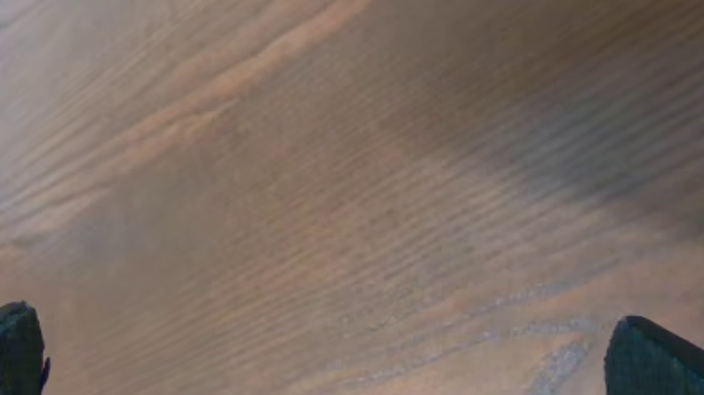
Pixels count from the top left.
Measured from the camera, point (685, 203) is 20.9 cm away.
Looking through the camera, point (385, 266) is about 26.0 cm away.
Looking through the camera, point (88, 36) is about 41.2 cm away.
